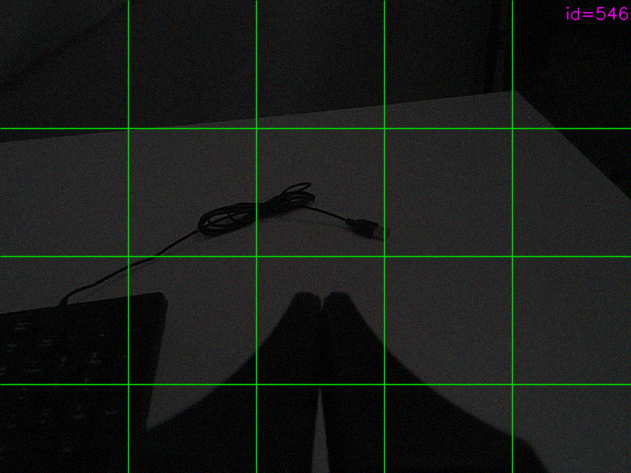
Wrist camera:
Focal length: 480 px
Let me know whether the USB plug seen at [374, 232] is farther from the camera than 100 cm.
no
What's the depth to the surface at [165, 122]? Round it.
112 cm
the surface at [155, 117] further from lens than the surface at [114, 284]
yes
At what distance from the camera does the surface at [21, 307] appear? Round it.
40 cm
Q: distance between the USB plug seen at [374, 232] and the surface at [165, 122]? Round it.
82 cm
